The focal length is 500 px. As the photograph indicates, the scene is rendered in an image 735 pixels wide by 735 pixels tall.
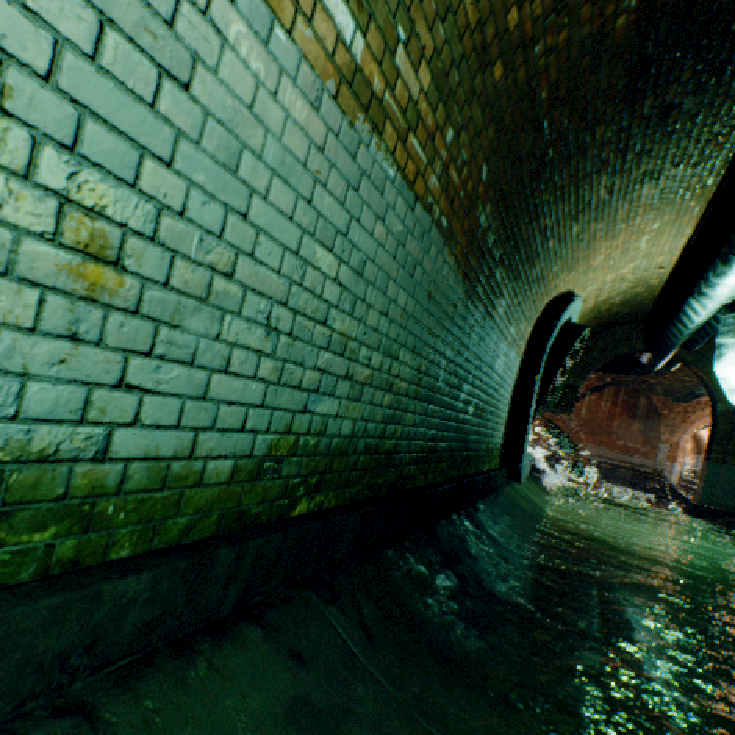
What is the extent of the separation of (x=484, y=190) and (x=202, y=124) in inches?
109

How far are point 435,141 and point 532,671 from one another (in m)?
2.73

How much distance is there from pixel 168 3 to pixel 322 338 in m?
1.19

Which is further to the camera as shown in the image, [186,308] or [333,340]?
[333,340]

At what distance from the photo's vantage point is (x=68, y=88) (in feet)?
3.21

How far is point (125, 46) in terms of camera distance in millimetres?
1076

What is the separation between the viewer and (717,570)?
736 cm

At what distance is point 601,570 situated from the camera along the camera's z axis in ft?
18.7

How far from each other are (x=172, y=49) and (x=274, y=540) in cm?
151

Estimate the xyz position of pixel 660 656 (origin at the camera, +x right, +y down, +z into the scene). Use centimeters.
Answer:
(202, 201, 349)

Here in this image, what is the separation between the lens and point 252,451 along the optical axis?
1.76 m

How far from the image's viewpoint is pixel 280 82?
1551mm

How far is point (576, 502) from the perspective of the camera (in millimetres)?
10925

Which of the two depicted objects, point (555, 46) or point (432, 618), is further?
point (555, 46)

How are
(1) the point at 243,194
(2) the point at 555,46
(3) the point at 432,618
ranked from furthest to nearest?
1. (2) the point at 555,46
2. (3) the point at 432,618
3. (1) the point at 243,194

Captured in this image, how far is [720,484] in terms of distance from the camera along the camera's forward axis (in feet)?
41.2

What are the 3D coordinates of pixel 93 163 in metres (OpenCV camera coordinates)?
(-0.58, -0.43, 1.05)

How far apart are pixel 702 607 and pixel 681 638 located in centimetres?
147

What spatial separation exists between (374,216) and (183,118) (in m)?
1.16

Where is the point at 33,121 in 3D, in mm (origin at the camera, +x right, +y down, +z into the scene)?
(-627, -458, 928)

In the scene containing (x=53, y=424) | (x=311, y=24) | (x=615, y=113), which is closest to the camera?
(x=53, y=424)

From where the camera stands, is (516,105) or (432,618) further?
(516,105)

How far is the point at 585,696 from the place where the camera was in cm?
235
